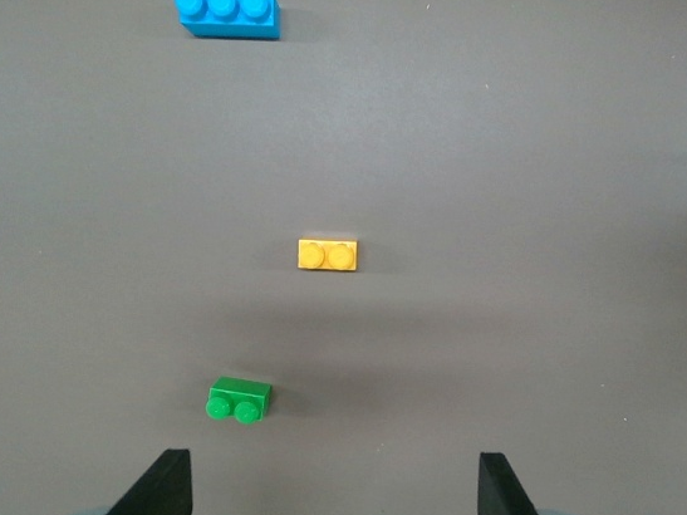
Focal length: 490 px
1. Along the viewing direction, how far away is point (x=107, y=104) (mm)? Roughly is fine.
543mm
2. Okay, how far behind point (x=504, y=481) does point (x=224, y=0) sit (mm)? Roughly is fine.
336mm
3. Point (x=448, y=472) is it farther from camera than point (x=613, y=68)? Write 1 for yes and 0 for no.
1
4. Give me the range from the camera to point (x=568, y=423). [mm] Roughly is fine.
575mm
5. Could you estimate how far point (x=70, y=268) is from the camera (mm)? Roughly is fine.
573mm
